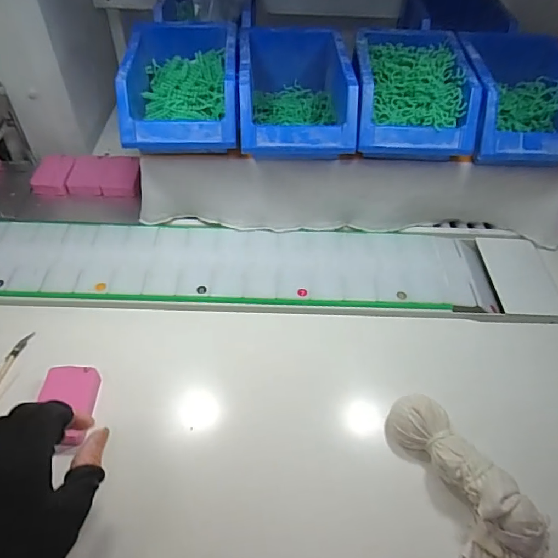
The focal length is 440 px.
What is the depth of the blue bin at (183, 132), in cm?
50.8
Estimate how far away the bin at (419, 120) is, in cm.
51.4
